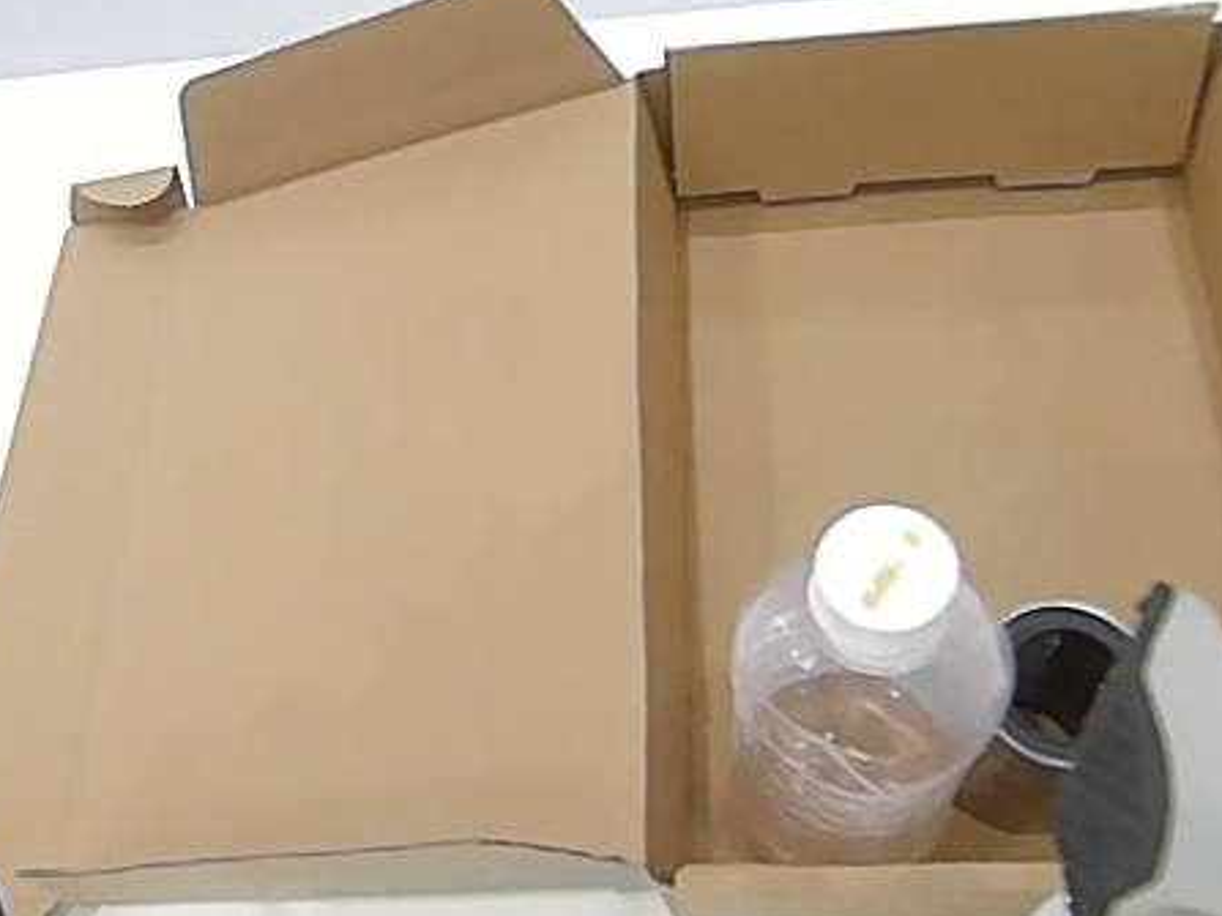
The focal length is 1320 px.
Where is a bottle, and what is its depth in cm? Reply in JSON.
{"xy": [876, 671], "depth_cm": 28.1}
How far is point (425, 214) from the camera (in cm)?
51.8
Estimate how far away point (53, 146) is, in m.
0.631
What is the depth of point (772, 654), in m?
0.319
